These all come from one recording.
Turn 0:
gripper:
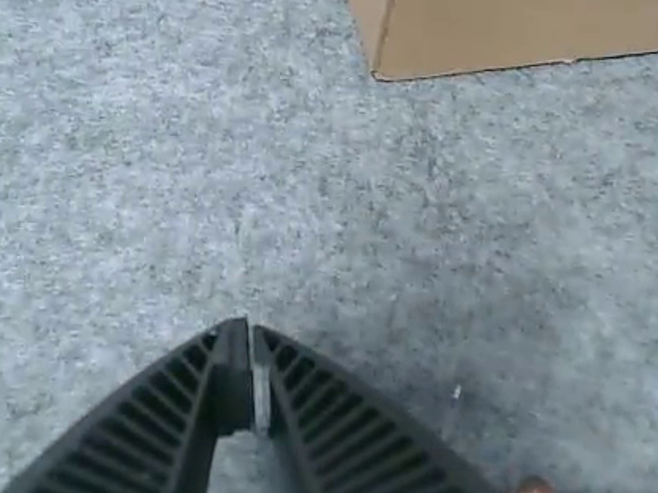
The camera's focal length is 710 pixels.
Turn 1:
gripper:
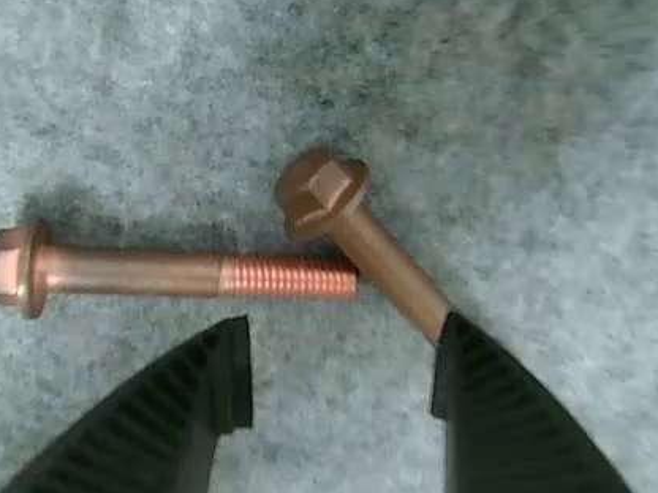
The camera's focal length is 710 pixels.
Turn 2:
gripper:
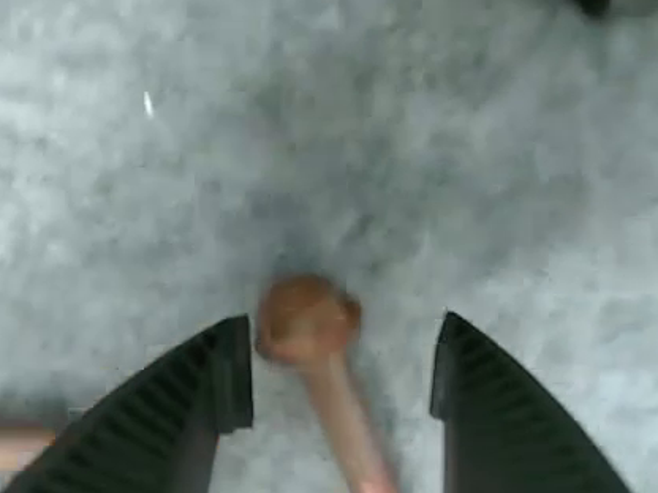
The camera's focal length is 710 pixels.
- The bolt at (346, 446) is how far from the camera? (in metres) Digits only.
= 0.143
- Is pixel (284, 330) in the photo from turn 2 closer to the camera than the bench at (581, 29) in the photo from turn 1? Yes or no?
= yes
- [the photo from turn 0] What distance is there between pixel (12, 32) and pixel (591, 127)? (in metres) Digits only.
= 0.188
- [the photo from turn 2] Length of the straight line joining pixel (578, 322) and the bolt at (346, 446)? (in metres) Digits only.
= 0.052
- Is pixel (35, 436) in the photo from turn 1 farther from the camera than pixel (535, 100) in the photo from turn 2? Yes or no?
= yes
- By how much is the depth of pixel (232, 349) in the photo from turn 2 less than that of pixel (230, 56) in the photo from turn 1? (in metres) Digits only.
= 0.021
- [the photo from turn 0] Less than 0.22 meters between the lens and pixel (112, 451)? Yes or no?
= yes
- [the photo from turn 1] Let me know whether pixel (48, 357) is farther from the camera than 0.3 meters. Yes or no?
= no
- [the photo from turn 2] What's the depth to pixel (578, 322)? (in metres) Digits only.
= 0.147
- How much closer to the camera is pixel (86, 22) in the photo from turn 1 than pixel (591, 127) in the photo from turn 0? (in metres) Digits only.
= 0.098
